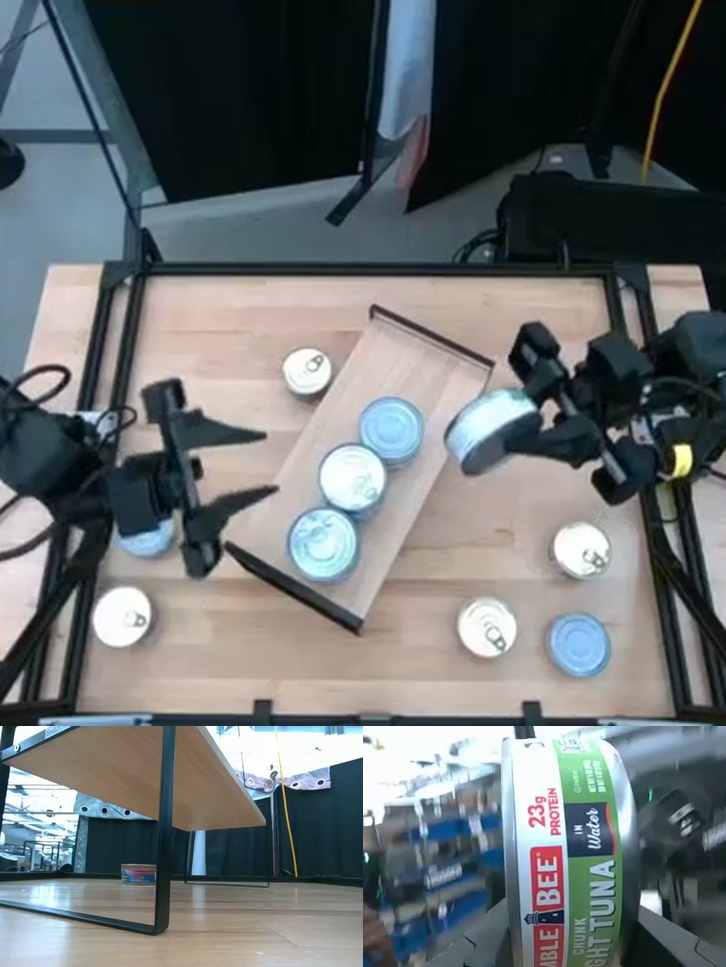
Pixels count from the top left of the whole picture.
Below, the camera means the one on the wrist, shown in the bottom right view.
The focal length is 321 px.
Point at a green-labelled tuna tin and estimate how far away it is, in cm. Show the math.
Position in the image: (568, 859)
Edge pixels: (504, 862), (639, 856)
Size in pixels = √((639 - 504)² + (862 - 856)²) = 135 px
Actual size ≈ 3.5 cm
Depth = focal length · actual size / size in pixels = 321 · 3.5 / 135 = 8.3 cm
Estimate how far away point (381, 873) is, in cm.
328.4
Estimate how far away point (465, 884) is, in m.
3.877
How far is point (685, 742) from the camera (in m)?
3.750
